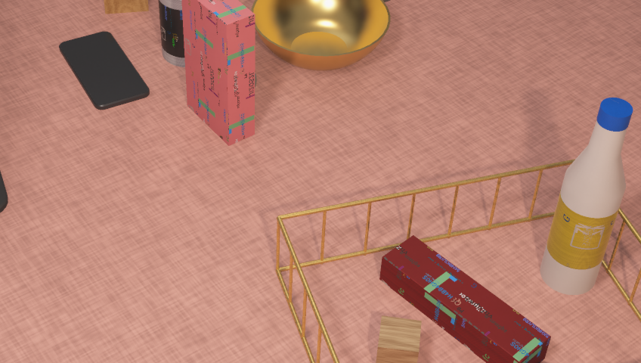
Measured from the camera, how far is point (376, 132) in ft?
4.358

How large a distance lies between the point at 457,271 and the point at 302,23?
503mm

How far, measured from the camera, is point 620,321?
44.21 inches

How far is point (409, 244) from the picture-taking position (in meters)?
1.140

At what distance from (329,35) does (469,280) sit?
0.488 meters

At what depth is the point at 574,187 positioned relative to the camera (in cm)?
106.0

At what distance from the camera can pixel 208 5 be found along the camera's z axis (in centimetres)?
120.3

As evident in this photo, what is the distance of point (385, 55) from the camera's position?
4.743 ft

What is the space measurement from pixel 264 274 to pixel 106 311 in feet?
0.554

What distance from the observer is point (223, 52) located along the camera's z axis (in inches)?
47.66

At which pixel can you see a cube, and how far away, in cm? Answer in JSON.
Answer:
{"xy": [398, 340], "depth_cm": 104.2}

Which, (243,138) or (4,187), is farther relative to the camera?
(243,138)

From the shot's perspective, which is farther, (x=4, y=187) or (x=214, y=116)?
(x=214, y=116)

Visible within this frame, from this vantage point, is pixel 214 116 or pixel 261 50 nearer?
pixel 214 116

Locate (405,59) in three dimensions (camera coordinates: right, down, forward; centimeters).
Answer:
(11.3, -16.2, 144.1)

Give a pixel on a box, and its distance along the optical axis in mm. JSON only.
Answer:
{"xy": [221, 66], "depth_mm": 1229}

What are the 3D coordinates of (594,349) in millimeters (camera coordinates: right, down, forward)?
(277, 169, 1095)

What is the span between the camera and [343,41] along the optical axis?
1.458 meters

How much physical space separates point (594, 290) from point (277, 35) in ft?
1.812
